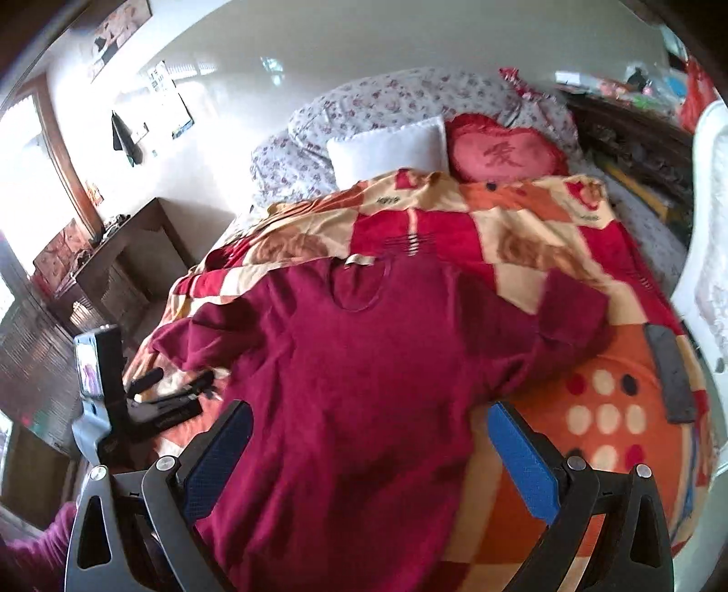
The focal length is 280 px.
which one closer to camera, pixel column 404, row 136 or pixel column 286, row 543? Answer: pixel column 286, row 543
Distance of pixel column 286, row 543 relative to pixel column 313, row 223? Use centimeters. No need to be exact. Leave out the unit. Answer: 59
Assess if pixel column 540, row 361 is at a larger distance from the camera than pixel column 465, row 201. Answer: No.
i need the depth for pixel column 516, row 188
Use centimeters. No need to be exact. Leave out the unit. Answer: 55
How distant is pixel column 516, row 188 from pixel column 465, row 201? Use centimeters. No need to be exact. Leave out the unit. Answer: 14
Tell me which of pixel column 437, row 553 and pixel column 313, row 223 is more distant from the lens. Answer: pixel column 313, row 223
